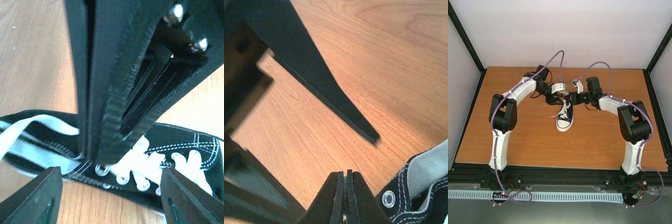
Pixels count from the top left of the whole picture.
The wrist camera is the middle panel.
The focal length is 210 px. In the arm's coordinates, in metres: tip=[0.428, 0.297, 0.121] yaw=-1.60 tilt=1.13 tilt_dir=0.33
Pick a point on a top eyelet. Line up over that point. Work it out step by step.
Top eyelet: pixel (388, 197)
Spot straight below the gripper: (392, 198)
Offset right in the picture ≈ -0.002 m
Offset up in the picture ≈ 0.001 m
Picture right, in the arm's axes = (cos(yaw), sin(yaw)) = (cos(-1.60), sin(-1.60)) = (-0.029, -1.000)
Picture up, in the arm's axes = (-sin(yaw), cos(yaw)) = (1.000, -0.029)
Move = offset right × picture right + offset up × picture up = -0.002 × (-0.029, -1.000) + 0.001 × (1.000, -0.029) = (0.001, 0.002) m
Target = tip + move = (0.428, 0.297) + (0.001, 0.002) = (0.429, 0.299) m
Length of the move = √(0.001² + 0.002²) = 0.002 m
Lined up to begin with (within 0.02 m)? 0.002 < 0.02, so yes
